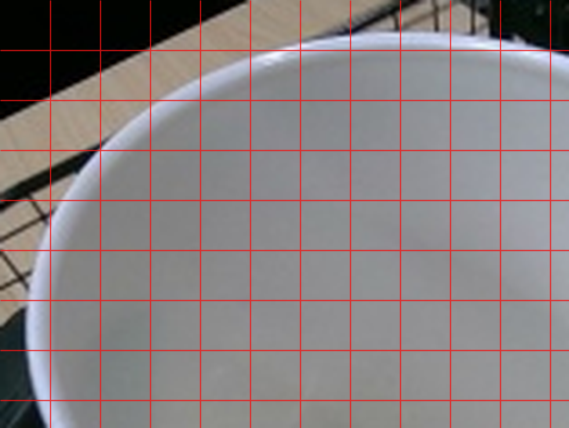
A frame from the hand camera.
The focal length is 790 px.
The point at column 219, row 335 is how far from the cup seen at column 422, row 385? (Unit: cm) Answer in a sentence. Going straight from the cup seen at column 422, row 385 to the point at column 219, row 335 covers 3.4 centimetres.
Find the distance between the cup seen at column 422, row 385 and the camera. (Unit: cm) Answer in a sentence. The distance between the lens and the cup seen at column 422, row 385 is 11.0 centimetres.
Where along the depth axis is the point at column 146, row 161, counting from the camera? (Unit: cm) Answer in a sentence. Along the camera's viewing axis, the point at column 146, row 161 is 7.6 centimetres out.
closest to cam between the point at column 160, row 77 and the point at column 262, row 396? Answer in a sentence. Of the point at column 160, row 77 and the point at column 262, row 396, the lower depth value goes to the point at column 262, row 396.
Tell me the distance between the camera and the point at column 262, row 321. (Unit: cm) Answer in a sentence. Looking through the camera, the point at column 262, row 321 is about 9.6 centimetres away.
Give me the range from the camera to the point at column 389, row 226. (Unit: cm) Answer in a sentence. The range from the camera to the point at column 389, row 226 is 9.1 centimetres.
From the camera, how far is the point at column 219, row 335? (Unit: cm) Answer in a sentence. The distance from the camera to the point at column 219, row 335 comes out to 9.3 centimetres.
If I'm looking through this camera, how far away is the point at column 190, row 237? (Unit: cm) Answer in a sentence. The distance between the lens and the point at column 190, row 237 is 8.3 centimetres.
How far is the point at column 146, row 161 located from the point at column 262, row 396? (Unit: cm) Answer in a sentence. The actual distance between the point at column 146, row 161 and the point at column 262, row 396 is close to 4.1 centimetres.
